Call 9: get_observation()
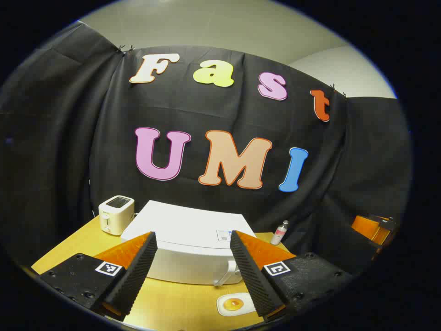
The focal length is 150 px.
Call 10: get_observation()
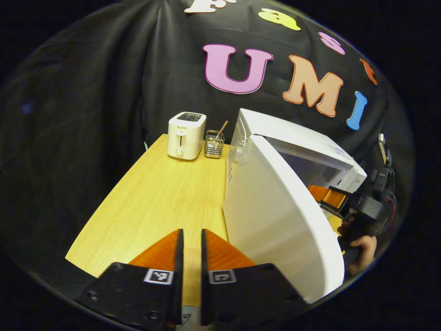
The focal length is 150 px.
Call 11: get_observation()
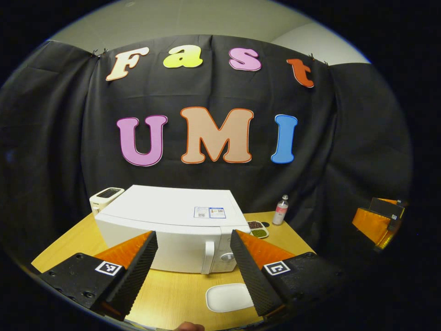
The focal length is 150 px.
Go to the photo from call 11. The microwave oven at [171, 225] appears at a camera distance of twenty-eight centimetres.
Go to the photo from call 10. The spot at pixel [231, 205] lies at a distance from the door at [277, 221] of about eighteen centimetres.
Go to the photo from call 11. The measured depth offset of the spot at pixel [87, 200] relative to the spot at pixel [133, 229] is forty centimetres.
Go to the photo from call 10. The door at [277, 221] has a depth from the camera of sixteen centimetres.
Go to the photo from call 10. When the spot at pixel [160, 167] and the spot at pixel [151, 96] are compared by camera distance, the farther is the spot at pixel [151, 96].
